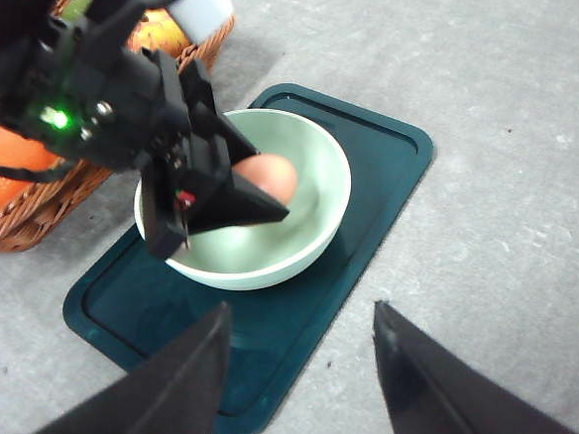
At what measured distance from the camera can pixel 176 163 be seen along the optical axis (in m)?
0.222

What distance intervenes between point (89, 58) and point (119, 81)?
0.015m

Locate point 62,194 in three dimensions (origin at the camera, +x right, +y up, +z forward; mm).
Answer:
(-167, 17, 336)

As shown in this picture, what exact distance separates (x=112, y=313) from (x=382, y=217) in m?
0.196

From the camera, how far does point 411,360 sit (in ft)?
0.296

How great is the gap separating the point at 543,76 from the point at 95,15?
371 millimetres

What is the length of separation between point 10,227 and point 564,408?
1.124ft

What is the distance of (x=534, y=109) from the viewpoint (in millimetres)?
374

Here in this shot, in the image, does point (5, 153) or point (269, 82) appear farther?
point (269, 82)

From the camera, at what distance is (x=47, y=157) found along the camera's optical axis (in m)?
0.324

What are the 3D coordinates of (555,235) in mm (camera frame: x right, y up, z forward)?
(183, -13, 307)

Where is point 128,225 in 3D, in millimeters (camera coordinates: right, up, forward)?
(-123, -6, 348)

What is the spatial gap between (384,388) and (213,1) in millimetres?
165

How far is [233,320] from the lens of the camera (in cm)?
29.3

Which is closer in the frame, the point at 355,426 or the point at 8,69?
the point at 8,69

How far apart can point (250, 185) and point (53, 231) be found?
0.623 feet

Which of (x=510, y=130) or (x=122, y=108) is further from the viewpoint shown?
(x=510, y=130)

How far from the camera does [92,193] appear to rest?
1.211ft

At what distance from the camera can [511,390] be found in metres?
0.255

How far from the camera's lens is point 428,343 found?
99mm

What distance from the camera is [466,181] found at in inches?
13.36

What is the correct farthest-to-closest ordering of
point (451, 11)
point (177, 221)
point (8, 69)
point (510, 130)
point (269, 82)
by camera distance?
point (451, 11) → point (269, 82) → point (510, 130) → point (177, 221) → point (8, 69)

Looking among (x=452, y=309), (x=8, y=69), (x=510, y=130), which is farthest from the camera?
(x=510, y=130)
